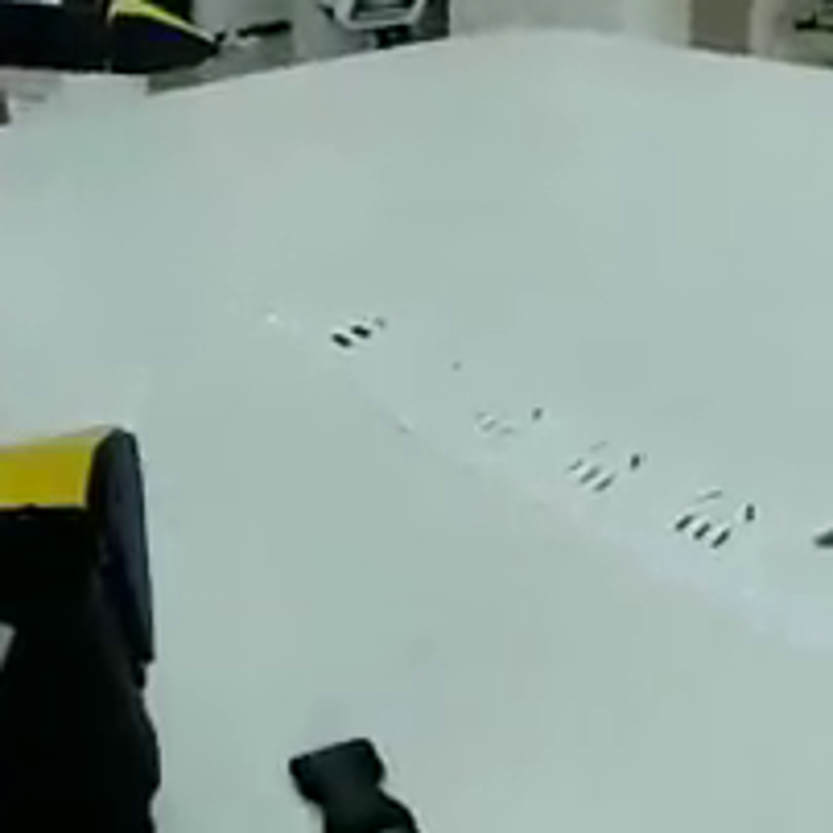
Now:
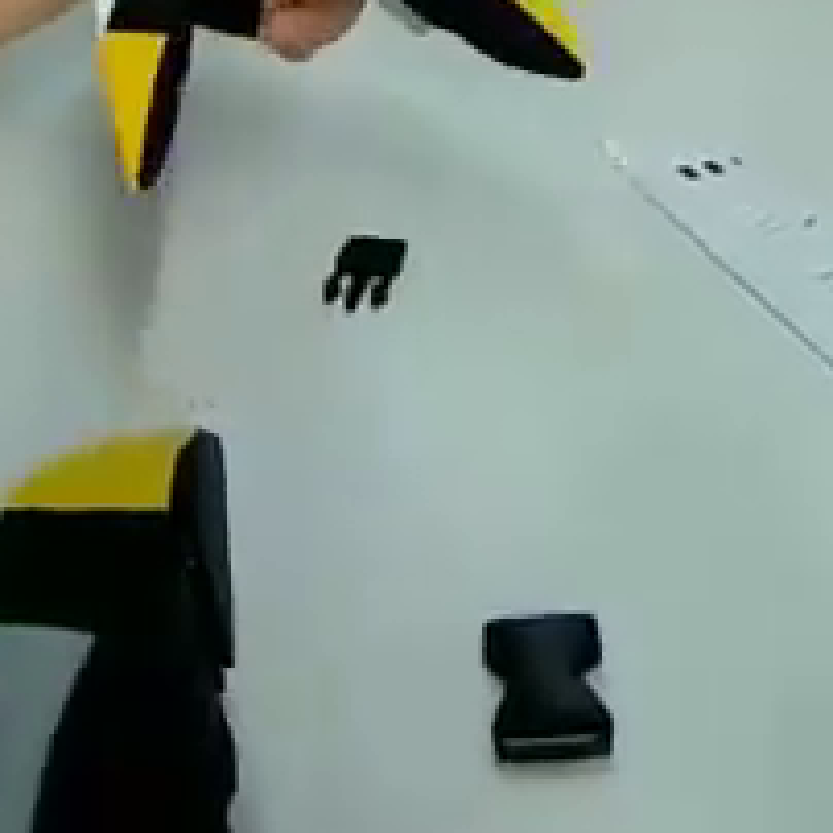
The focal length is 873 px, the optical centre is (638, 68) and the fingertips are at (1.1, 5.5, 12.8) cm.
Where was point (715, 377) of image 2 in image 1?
[410, 523]
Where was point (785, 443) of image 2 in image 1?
[481, 569]
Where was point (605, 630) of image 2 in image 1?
[378, 748]
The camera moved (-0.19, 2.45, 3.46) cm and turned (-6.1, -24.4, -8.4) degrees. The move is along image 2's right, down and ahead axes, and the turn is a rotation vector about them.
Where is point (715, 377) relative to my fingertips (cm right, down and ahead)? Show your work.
Same point in image 1: (410, 523)
Lens distortion: too large to triangulate
Depth ~ 20.9 cm
Right of the camera ~ 1.9 cm
Down from the camera ~ 7.8 cm
From the fingertips = (right, down, depth) - fingertips = (1.9, 7.8, 20.9) - (1.1, 5.5, 12.8) = (0.8, 2.3, 8.1) cm
Is that point where the fingertips would close? no
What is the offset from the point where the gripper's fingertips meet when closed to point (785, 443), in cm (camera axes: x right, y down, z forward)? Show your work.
Same point in image 1: (481, 569)
Lens distortion: too large to triangulate
Depth ~ 18.6 cm
Right of the camera ~ 3.4 cm
Down from the camera ~ 8.7 cm
From the fingertips = (right, down, depth) - fingertips = (3.4, 8.7, 18.6) - (1.1, 5.5, 12.8) = (2.3, 3.2, 5.8) cm
Is that point where the fingertips would close? no
